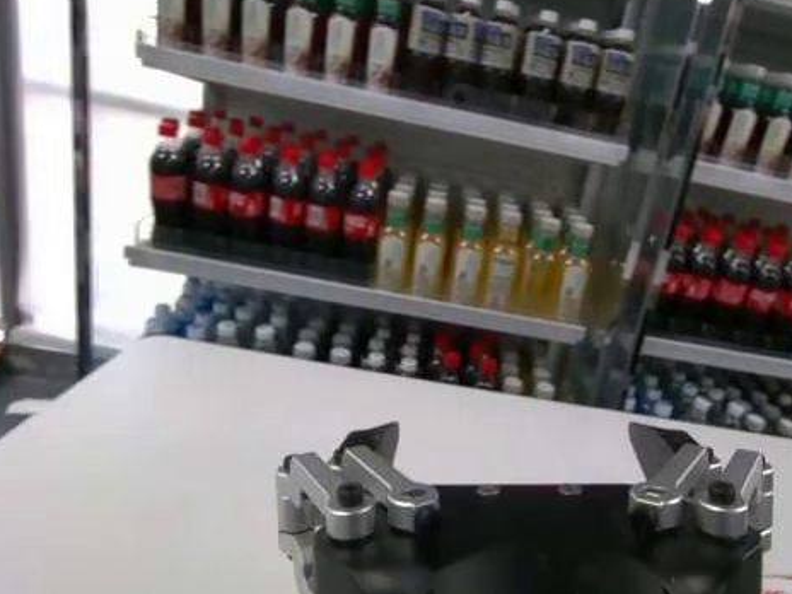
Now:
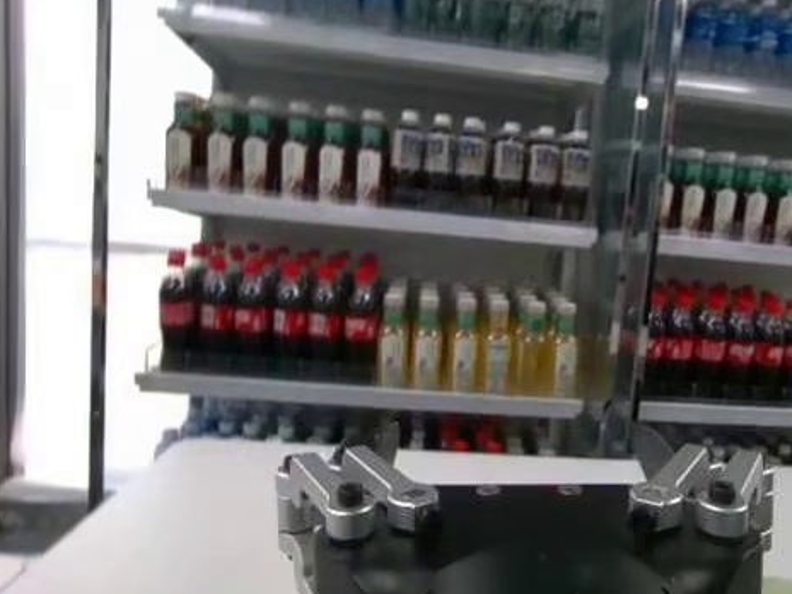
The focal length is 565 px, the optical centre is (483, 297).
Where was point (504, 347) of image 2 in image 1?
[510, 262]
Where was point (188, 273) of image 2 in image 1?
[181, 145]
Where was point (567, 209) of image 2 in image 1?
[600, 119]
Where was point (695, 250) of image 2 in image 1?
[733, 182]
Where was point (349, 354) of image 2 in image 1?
[346, 251]
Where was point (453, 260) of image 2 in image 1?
[468, 160]
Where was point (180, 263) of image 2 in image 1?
[171, 133]
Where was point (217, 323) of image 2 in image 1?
[210, 202]
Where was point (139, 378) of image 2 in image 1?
[129, 251]
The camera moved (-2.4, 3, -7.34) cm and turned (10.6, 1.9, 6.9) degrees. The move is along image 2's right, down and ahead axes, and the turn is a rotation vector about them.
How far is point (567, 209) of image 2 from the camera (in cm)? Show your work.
Match in image 1: (600, 119)
Lens distortion: small
Without the rotation = (600, 119) rotated by (-10.6, -1.9, -6.9) degrees = (561, 218)
Parallax in y = 218 - 209 = 9 px, too small to triangulate
Depth by eye ≈ 120.3 cm
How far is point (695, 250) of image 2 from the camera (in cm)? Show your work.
Match in image 1: (733, 182)
Lens distortion: small
Without the rotation = (733, 182) rotated by (-10.6, -1.9, -6.9) degrees = (696, 262)
Parallax in y = 262 - 250 = 12 px
Pixels from centre = 262 - 297 = -35 px
Depth = (focal length · move down - pixels from centre · move ahead) / parallax = (565 · 3 - (-35) · (-7.34)) / 12 = (1695 - 256.9) / 12 = 1438.1 / 12 = 119.8 cm
